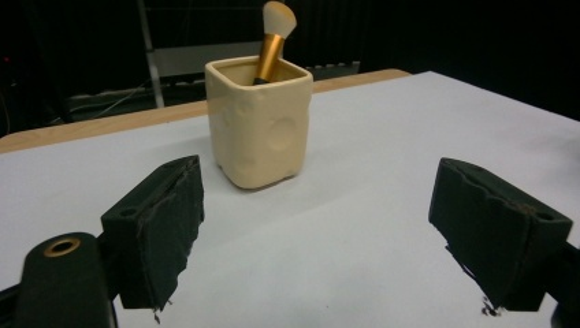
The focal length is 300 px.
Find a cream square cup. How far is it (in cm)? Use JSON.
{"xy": [256, 112], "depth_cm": 24.9}
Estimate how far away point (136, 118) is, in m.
0.461
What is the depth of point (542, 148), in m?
0.424
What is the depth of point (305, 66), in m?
2.580
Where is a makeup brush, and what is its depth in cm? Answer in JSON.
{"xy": [278, 15], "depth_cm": 28.7}
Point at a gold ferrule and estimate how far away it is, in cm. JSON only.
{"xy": [272, 44], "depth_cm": 29.6}
